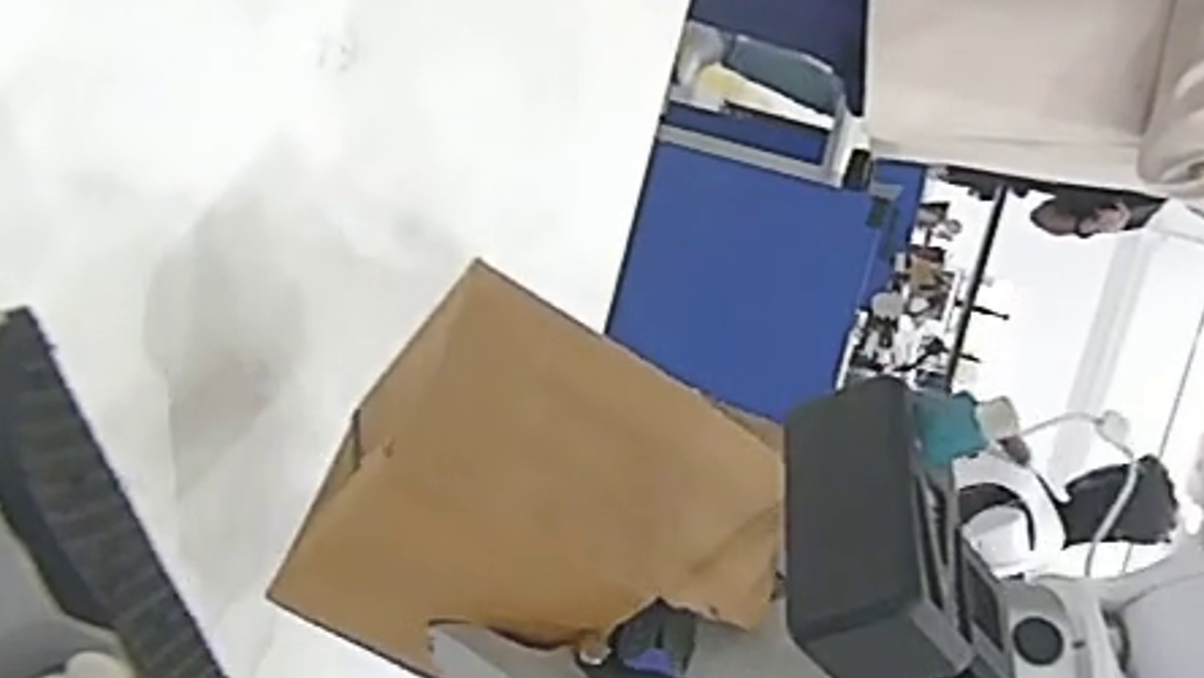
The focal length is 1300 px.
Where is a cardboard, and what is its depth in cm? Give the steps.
Pixel: (524, 478)
Edge pixels: (352, 421), (755, 623)
Span in pixels = √((755 - 352)² + (623 - 421)²) = 451 px
True span ≈ 12.3 cm
Depth = focal length × true span / span in pixels = 1300 × 12.3 / 451 = 35.5 cm
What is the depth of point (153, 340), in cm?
32.2
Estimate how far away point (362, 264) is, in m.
0.433
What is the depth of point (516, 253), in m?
0.586
